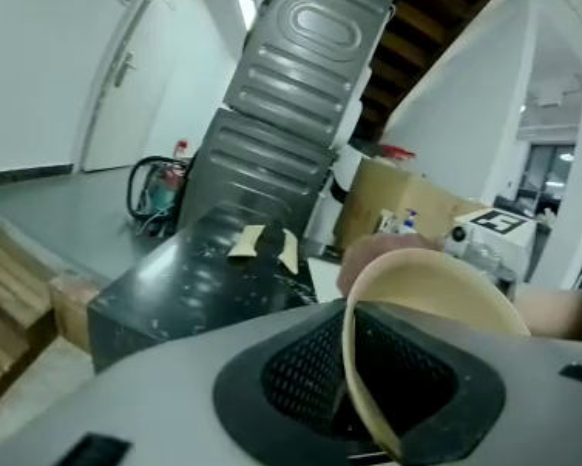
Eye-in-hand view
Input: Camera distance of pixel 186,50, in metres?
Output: 2.387
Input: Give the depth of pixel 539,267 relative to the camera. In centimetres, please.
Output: 110.9
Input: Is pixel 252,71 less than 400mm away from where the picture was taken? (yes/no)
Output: no
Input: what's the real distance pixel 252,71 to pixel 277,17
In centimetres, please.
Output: 25.7
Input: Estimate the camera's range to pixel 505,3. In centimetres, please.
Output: 70.2
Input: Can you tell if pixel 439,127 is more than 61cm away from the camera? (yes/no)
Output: yes
